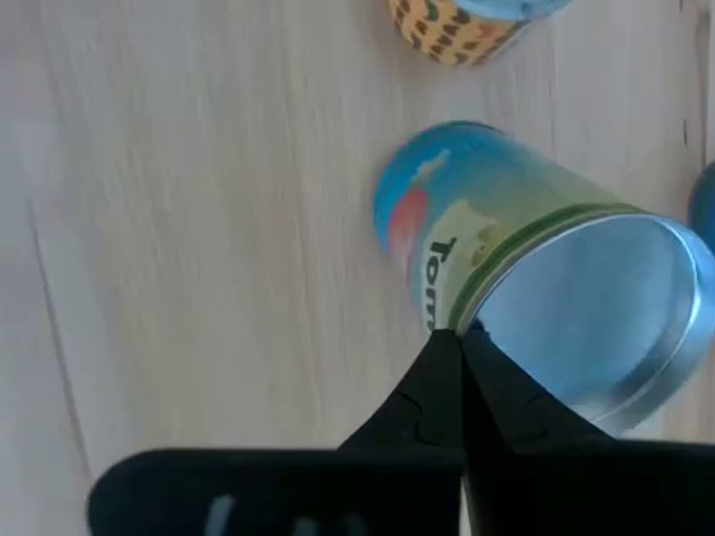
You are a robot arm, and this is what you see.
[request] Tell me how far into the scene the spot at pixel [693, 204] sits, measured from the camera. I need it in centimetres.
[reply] 24.7cm.
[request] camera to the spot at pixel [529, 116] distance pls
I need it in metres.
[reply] 0.237m.
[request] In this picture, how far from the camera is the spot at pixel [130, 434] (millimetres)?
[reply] 258mm.
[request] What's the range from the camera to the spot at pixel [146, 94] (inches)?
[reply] 9.0in.
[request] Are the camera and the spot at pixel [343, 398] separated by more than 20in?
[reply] Nope.
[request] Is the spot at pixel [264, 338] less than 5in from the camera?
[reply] Nope.
